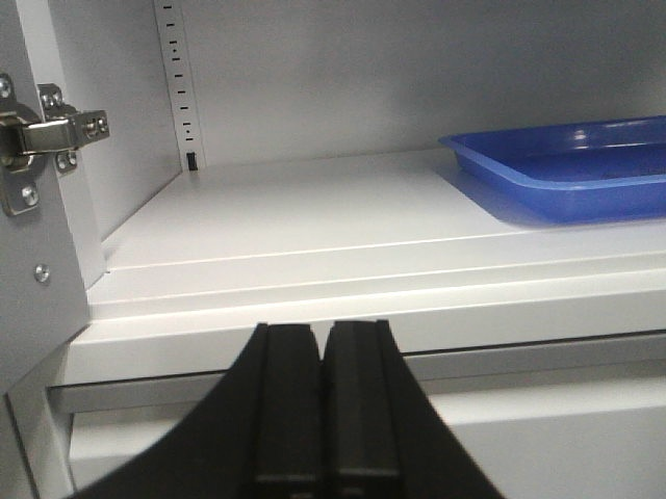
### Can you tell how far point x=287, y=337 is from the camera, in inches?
Its depth is about 4.3 in.

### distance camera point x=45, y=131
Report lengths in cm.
It's roughly 24.3 cm from the lens.

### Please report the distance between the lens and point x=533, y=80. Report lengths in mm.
Somewhere near 675 mm.

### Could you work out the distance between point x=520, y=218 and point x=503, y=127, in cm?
approx 36.2 cm

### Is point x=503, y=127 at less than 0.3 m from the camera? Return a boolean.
false

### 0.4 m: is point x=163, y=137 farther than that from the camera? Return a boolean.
true

